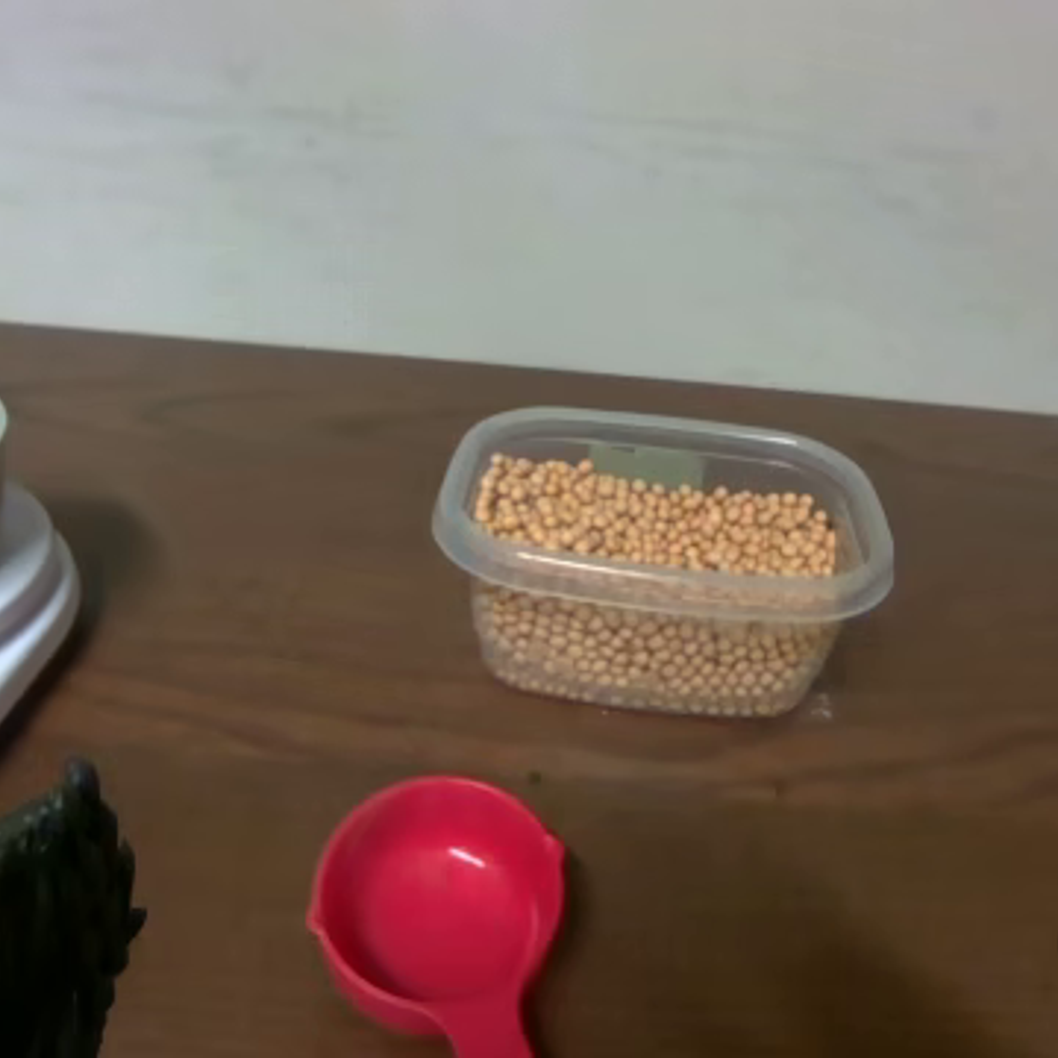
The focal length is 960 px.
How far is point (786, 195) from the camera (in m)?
0.562
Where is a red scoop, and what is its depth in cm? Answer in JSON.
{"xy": [433, 903], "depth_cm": 26.2}
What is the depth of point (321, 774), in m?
0.314
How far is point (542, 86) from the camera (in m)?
0.531
